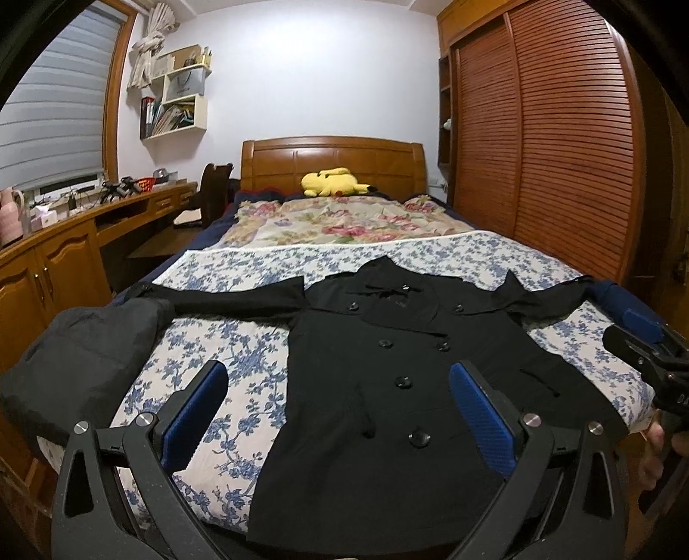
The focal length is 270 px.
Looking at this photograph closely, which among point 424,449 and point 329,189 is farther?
point 329,189

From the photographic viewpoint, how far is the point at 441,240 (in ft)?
3.145

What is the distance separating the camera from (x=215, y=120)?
1576mm

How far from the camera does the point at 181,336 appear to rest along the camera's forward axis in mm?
427

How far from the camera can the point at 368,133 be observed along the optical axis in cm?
181.4

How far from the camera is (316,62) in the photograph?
147.9 centimetres

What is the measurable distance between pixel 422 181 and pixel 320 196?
86.8 cm

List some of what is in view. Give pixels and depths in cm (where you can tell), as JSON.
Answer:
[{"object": "black double-breasted coat", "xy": [388, 388], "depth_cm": 33.9}, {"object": "yellow plush toy", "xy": [334, 181], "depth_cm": 173.1}, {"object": "blue-flowered bedspread", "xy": [241, 371], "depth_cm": 36.8}, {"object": "slatted wardrobe", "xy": [560, 142]}, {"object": "wooden desk", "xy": [65, 241]}, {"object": "dark grey garment", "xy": [82, 358]}]

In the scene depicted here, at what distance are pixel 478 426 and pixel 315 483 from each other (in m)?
0.199

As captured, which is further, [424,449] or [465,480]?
[424,449]

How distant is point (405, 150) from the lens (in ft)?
6.132

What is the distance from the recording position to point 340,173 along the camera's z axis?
176.9 cm

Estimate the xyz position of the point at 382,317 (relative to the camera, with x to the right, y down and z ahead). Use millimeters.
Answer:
(83, 51, 493)

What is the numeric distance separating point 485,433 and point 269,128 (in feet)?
7.025

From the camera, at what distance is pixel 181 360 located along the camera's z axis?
0.368 metres

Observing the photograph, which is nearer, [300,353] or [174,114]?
[300,353]

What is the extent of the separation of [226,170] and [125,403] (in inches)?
58.00

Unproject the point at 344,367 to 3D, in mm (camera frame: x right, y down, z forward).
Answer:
(10, 112, 377)
